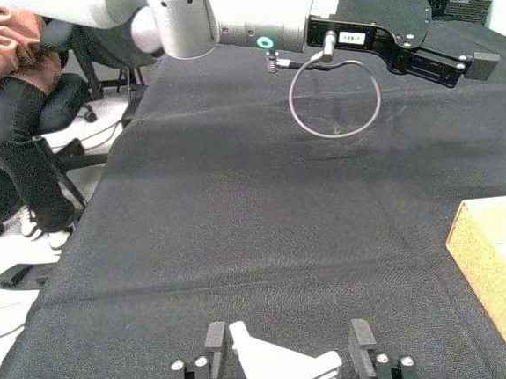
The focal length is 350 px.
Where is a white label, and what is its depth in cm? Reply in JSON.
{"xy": [353, 40], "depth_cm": 28.7}
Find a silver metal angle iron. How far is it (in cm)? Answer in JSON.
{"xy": [285, 370], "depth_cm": 15.8}
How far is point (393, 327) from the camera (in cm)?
20.1
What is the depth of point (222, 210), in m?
0.290
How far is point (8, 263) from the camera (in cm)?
127.6
